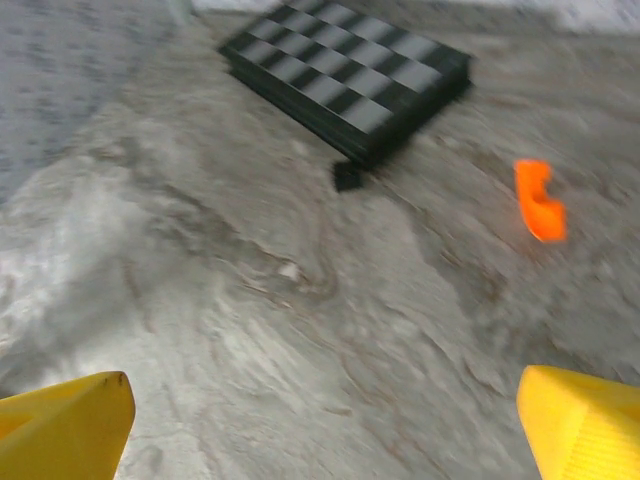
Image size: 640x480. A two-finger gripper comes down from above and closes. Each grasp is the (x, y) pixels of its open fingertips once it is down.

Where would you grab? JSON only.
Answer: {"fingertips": [[504, 210], [564, 202]]}

